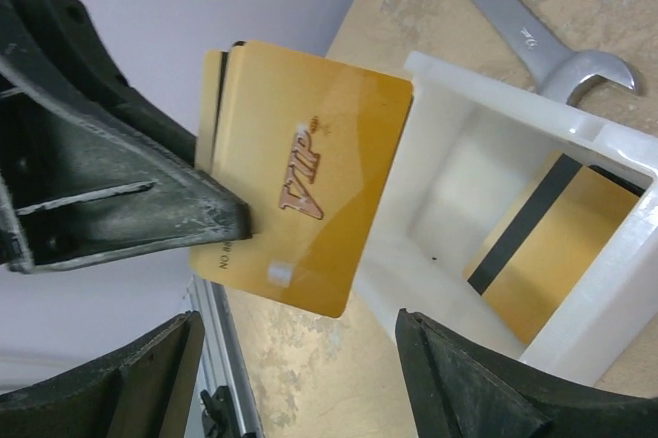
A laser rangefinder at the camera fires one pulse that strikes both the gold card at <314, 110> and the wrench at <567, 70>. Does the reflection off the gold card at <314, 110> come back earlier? Yes
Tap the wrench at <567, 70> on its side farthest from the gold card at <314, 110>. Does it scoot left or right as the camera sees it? Left
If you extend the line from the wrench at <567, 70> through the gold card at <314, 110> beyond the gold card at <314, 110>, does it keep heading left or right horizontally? Left
